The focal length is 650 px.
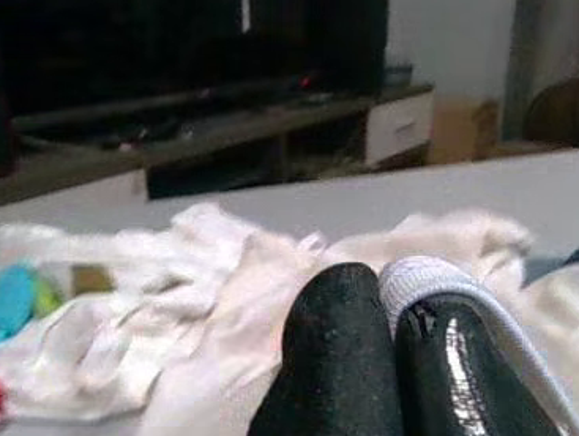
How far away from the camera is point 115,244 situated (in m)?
0.475

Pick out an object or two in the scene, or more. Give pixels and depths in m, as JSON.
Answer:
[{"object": "white hem", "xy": [423, 286], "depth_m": 0.085}]

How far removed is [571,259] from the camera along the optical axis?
17.45 inches

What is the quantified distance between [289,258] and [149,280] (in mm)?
114

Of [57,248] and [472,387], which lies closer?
[472,387]

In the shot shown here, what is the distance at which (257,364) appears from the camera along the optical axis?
36.1 centimetres

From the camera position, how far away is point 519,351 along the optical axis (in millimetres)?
88

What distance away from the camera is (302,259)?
19.81 inches

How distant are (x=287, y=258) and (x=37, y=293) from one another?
0.602 feet

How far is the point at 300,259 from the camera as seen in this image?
50.3cm

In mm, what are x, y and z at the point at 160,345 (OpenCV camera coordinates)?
(-78, 77, 391)

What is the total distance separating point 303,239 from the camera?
598 millimetres

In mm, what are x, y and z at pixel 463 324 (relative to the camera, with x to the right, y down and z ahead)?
(21, 13, 75)

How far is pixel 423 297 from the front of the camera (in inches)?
3.24

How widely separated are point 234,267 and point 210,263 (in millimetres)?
19

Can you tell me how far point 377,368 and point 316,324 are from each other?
12mm

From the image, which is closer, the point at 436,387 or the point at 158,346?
the point at 436,387
